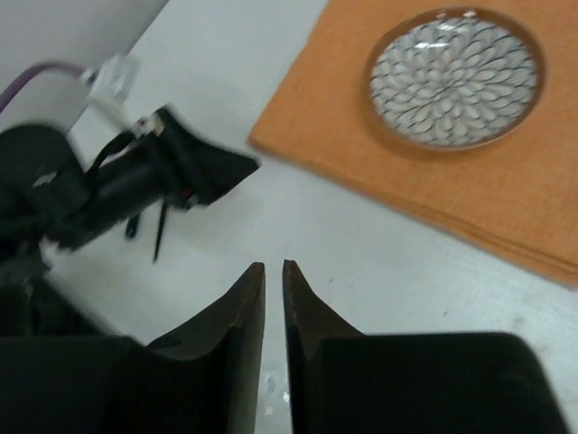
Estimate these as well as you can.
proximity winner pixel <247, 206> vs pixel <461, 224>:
pixel <461, 224>
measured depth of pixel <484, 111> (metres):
0.448
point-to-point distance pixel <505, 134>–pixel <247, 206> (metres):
0.318
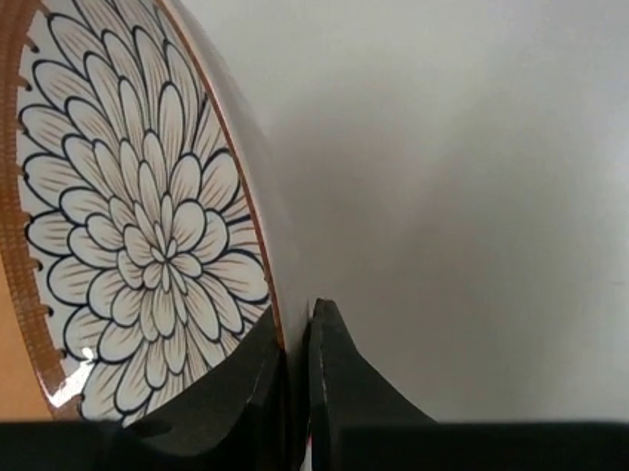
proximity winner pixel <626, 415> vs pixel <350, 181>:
pixel <626, 415>
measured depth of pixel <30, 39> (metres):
0.205
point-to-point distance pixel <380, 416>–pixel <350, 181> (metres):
0.197
